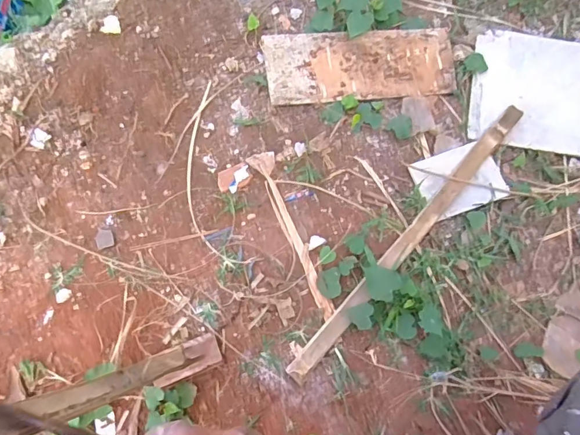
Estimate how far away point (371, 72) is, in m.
0.897
